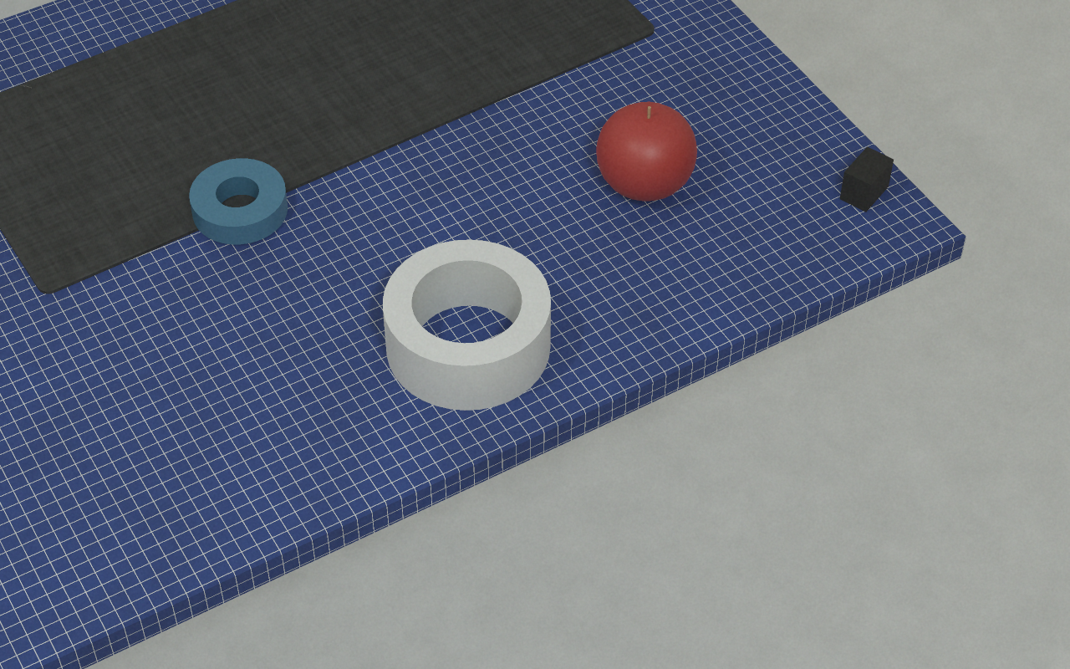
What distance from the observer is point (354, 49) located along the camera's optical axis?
1628mm

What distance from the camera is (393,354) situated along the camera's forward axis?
4.565 ft

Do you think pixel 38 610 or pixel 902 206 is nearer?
pixel 38 610

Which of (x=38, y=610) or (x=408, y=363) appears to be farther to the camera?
(x=408, y=363)

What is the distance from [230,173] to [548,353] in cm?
28.7

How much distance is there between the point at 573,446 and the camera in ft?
7.590

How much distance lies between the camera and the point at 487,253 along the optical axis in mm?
1421

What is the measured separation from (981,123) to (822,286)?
1278 millimetres

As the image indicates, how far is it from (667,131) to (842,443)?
0.920 metres

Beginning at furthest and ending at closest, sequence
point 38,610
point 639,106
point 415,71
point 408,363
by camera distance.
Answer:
1. point 415,71
2. point 639,106
3. point 408,363
4. point 38,610

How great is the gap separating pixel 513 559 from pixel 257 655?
11.61 inches

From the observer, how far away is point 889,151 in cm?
262.8

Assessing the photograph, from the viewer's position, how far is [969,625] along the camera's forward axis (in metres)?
2.159

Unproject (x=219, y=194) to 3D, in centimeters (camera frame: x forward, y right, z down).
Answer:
(150.7, -23.5, -10.4)

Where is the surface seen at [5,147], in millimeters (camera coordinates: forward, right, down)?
(1554, -407, -144)

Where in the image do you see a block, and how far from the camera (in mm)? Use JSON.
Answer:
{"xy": [866, 179], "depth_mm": 1497}

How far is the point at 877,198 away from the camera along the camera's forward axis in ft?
4.995

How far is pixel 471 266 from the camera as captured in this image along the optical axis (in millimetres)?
1422
